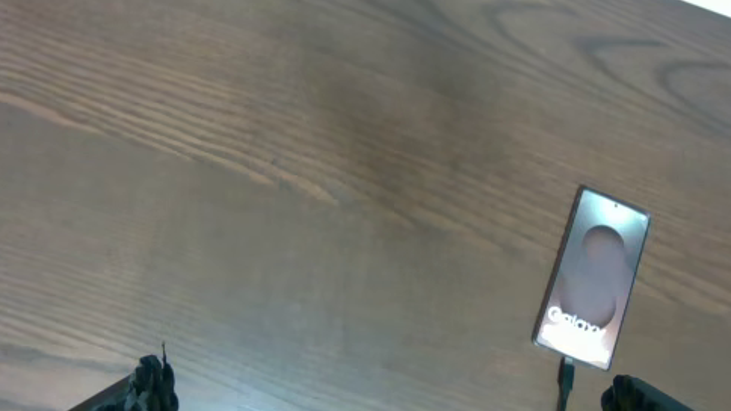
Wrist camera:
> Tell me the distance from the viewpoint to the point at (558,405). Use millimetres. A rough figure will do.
It's 429 mm away.
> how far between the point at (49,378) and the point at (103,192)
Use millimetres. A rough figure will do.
Looks like 160 mm.
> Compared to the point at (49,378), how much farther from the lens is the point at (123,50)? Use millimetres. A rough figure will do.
76 mm farther.
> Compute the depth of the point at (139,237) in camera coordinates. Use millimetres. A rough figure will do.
Maybe 442 mm.
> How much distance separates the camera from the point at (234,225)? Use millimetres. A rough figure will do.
450 mm, roughly.
